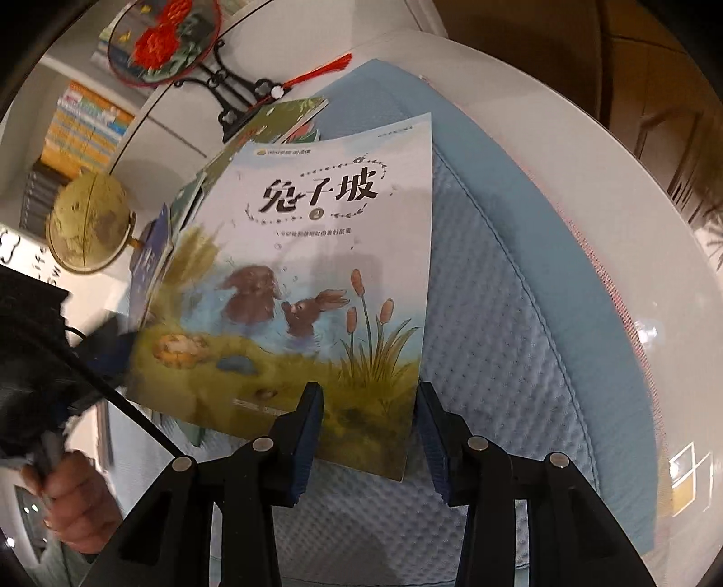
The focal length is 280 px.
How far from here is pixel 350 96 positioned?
0.216 metres

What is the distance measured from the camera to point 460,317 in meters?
0.120

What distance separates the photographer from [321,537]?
0.119 meters

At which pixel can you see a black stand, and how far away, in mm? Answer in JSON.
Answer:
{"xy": [238, 117], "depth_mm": 356}

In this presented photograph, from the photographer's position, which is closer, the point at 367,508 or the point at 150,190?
the point at 367,508

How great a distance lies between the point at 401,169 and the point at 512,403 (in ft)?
0.470

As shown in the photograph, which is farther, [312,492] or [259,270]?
[259,270]

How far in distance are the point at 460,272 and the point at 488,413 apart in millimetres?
65

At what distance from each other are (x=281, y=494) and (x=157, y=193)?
2.142 ft

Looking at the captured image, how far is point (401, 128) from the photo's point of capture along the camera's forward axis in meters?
0.167

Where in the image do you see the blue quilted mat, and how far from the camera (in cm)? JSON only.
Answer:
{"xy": [519, 361], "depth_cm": 10.3}

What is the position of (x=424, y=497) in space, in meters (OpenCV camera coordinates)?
(0.027, 0.080, 0.104)

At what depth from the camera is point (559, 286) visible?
0.102 metres

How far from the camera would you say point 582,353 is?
0.297ft

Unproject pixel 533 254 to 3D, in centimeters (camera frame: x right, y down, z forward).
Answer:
(7.9, -3.0, 11.1)

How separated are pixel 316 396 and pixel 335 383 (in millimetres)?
25

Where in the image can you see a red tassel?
(326, 67)

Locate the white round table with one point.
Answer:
(633, 252)

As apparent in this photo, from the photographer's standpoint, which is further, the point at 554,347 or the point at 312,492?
the point at 312,492

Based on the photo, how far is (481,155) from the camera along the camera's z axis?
0.136 meters

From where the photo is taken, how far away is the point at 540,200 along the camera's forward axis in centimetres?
11.4

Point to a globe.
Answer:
(88, 223)

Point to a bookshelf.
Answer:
[86, 121]
